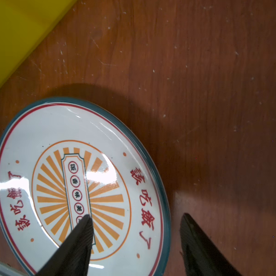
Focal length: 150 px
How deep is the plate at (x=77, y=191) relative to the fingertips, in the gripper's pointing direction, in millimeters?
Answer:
56 millimeters
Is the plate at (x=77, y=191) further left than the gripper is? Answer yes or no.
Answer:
yes
